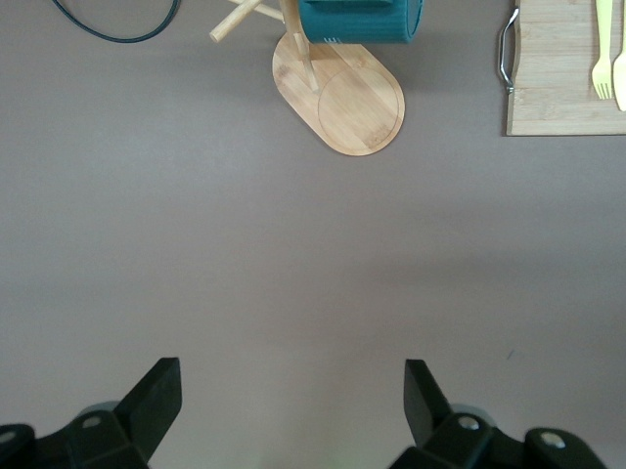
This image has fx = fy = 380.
in-hand camera vertical offset from the gripper's centerline to the cup ... 23.4 cm up
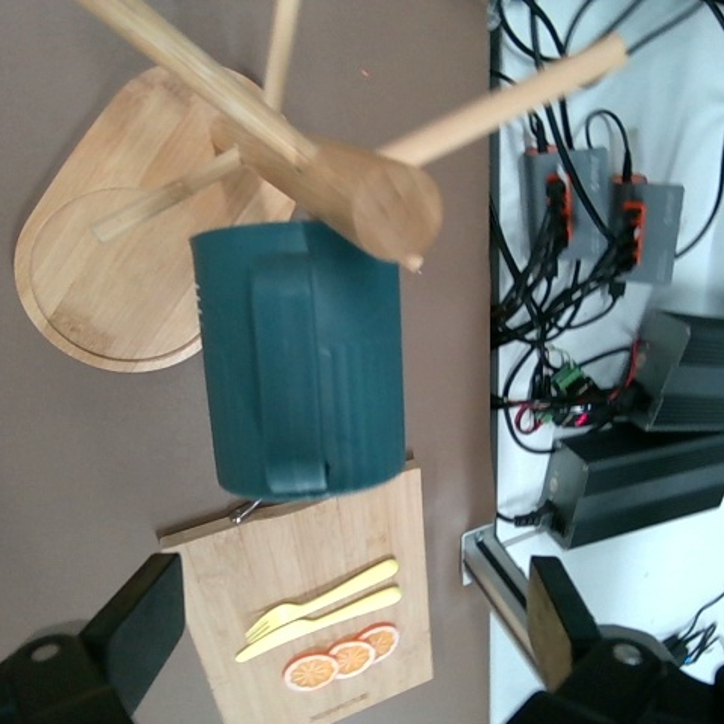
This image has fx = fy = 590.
in-hand camera vertical offset from the gripper's centerline to the cup at 302,362 ... 6.2 cm up
